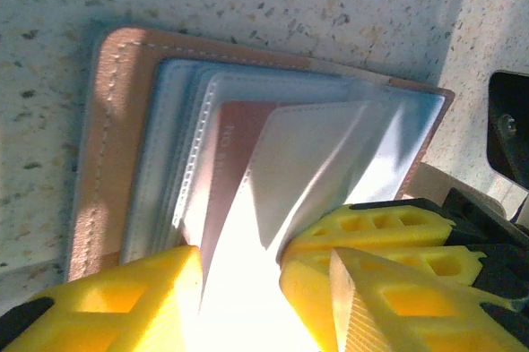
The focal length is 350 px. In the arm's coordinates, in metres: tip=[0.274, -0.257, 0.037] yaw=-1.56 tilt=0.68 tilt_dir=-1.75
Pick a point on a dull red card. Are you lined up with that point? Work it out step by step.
Dull red card: pixel (234, 147)
Spot straight below the gripper: (230, 227)
Error right in the picture ≈ 0.002 m
Error up in the picture ≈ 0.028 m
Picture right, in the arm's axes = (cos(yaw), sin(yaw)) = (cos(-1.56), sin(-1.56)) = (0.011, -1.000)
Picture up, in the arm's axes = (-sin(yaw), cos(yaw)) = (1.000, 0.011)
Move = error right * picture right + error up * picture up = 0.002 * (0.011, -1.000) + 0.028 * (1.000, 0.011) = (0.028, -0.002) m
Target = tip + move = (0.274, -0.257) + (0.028, -0.002) = (0.302, -0.259) m
Distance to move = sqrt(0.028^2 + (-0.002)^2) = 0.028 m
Lined up (within 0.02 m)? 0.028 >= 0.02, so no
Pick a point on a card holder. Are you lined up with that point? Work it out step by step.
Card holder: pixel (103, 147)
Spot straight below the gripper: (230, 227)
Error right in the picture ≈ -0.027 m
Error up in the picture ≈ 0.037 m
Picture right, in the arm's axes = (cos(yaw), sin(yaw)) = (cos(-1.56), sin(-1.56)) = (0.011, -1.000)
Picture up, in the arm's axes = (-sin(yaw), cos(yaw)) = (1.000, 0.011)
Move = error right * picture right + error up * picture up = -0.027 * (0.011, -1.000) + 0.037 * (1.000, 0.011) = (0.037, 0.027) m
Target = tip + move = (0.274, -0.257) + (0.037, 0.027) = (0.311, -0.230) m
Distance to move = sqrt(0.037^2 + 0.027^2) = 0.046 m
Lined up (within 0.02 m)? 0.046 >= 0.02, so no
